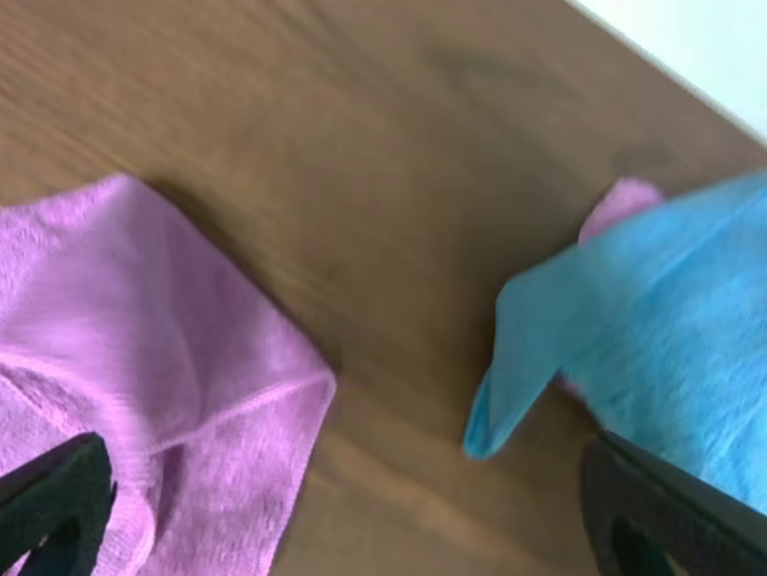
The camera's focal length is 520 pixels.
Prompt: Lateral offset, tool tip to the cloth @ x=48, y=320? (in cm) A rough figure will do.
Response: 11 cm to the left

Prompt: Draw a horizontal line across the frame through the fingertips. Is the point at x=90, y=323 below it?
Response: no

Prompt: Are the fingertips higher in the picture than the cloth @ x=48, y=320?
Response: no

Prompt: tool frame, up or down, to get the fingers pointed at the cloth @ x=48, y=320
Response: down

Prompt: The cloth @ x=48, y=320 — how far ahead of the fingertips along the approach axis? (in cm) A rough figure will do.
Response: approx. 10 cm

